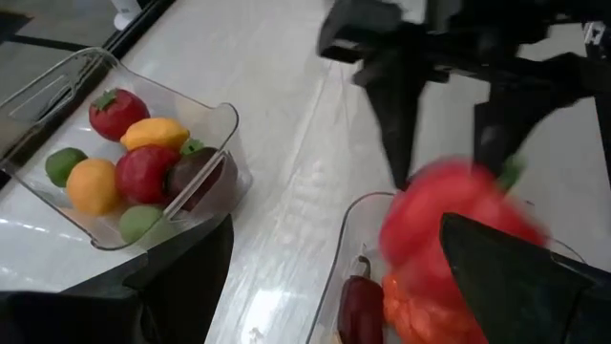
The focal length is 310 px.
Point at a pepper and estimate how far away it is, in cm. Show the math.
Pixel: (361, 313)
Endpoints: (341, 300), (382, 300)
Apparent span = 382 − 341 = 41 px
Actual span ≈ 3.8 cm
Distance = focal length × actual span ÷ apparent span = 310 × 3.8 ÷ 41 = 28.7 cm
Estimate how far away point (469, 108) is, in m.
0.423
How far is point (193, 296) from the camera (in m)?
0.078
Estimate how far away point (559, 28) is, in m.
0.490
